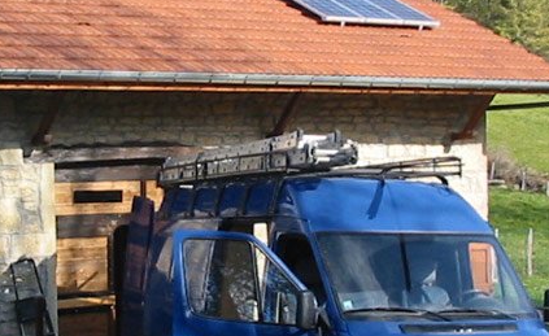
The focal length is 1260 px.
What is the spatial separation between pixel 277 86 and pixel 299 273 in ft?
14.7

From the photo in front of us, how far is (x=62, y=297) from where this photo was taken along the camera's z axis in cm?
1365

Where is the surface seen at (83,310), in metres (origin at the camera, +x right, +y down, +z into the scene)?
(-2.09, 1.56, 13.77)

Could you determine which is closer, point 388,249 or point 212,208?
point 388,249

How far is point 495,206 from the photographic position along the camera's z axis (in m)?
34.6

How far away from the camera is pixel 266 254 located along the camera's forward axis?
928cm

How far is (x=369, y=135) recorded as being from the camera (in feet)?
51.1

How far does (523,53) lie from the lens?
55.3 feet

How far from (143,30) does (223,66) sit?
117 cm

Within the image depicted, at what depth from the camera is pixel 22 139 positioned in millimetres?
12985

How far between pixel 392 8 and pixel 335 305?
8.81 meters

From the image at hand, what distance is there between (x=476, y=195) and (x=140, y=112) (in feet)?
16.1

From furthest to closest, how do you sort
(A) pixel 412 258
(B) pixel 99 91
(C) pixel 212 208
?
(B) pixel 99 91
(C) pixel 212 208
(A) pixel 412 258

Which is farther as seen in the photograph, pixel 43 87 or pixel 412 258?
pixel 43 87

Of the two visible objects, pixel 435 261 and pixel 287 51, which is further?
pixel 287 51

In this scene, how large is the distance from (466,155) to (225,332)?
7786mm

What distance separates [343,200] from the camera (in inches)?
383

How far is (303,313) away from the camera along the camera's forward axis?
8732mm

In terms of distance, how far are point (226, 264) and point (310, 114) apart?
5699 millimetres

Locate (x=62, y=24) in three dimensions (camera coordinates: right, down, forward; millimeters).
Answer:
(-2263, -1542, 13394)

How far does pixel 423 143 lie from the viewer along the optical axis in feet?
52.7

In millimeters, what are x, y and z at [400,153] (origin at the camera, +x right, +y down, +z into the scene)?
(1560, -180, 15840)

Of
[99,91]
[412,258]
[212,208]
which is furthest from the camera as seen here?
[99,91]
